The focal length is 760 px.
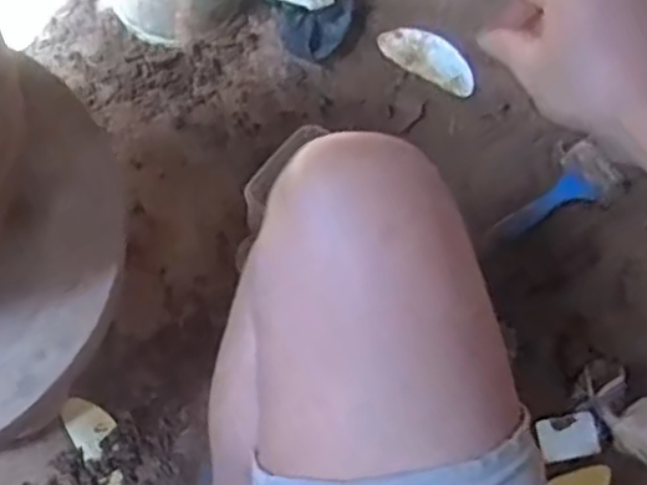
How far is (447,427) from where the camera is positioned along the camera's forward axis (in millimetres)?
478

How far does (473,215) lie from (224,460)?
541 millimetres

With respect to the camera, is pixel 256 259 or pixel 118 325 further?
pixel 118 325

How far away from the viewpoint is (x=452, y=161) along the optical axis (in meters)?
1.011

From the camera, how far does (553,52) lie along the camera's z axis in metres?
0.524

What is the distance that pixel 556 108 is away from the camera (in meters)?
0.531

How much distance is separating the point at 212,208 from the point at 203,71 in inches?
7.39

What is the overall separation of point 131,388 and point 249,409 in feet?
1.121

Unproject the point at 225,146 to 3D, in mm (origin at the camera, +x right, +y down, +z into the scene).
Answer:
(-125, -119, 961)

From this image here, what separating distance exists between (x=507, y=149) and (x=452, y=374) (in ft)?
1.766

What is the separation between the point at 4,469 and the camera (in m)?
0.750

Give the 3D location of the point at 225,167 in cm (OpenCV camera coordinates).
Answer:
(-12.5, -9.2, 95.7)

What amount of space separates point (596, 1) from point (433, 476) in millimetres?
305

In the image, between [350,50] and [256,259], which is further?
[350,50]

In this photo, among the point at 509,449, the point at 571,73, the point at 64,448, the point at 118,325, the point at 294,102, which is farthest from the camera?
the point at 294,102

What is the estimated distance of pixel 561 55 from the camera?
523 mm

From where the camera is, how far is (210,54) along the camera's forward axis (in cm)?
99.7

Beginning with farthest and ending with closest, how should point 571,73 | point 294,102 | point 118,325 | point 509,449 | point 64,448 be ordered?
1. point 294,102
2. point 118,325
3. point 64,448
4. point 571,73
5. point 509,449

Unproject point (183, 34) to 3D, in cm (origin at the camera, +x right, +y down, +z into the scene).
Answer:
(-18.2, -26.3, 98.6)

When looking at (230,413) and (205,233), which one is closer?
(230,413)

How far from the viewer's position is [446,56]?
1.048m

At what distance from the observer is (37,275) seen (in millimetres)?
573
